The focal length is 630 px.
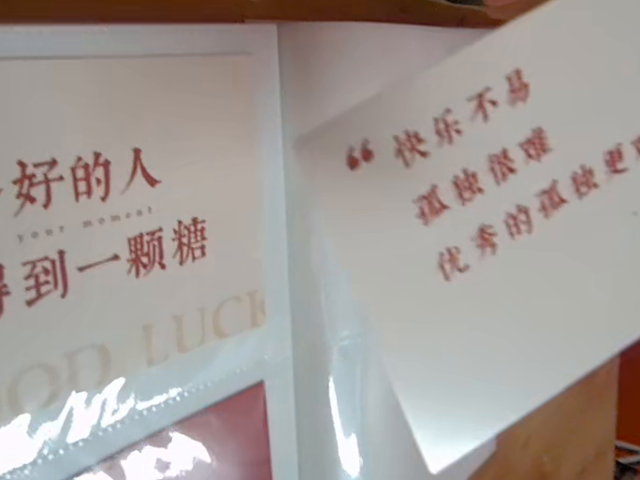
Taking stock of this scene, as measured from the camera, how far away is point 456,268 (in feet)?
0.574

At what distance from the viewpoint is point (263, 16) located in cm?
23.0

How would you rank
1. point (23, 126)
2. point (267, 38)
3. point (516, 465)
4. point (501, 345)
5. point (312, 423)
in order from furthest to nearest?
1. point (516, 465)
2. point (312, 423)
3. point (267, 38)
4. point (501, 345)
5. point (23, 126)

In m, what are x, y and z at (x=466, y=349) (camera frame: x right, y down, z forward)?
(0.041, 0.028, 0.184)

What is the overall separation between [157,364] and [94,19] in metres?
0.104

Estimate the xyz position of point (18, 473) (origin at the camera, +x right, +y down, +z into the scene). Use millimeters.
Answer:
(-85, 61, 181)

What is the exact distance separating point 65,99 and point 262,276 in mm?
95

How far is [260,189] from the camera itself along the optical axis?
22.9 cm

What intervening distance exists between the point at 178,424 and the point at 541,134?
0.146m

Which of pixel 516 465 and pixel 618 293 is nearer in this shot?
pixel 618 293

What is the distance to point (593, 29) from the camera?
16.7cm

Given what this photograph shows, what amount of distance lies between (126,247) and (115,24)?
0.063 metres

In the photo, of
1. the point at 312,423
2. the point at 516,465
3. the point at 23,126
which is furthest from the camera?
the point at 516,465

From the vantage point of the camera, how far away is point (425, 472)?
0.323m

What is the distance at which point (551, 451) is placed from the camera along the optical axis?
50.1 centimetres

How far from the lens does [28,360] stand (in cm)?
17.7

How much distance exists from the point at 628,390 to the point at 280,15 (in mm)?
609

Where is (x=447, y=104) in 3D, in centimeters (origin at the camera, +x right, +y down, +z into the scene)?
(3.3, -3.3, 16.1)

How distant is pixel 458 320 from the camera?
181 mm

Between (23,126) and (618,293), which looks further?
(618,293)

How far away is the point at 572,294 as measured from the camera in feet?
0.616

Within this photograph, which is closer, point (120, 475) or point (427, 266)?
point (427, 266)

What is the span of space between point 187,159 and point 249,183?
0.091 feet
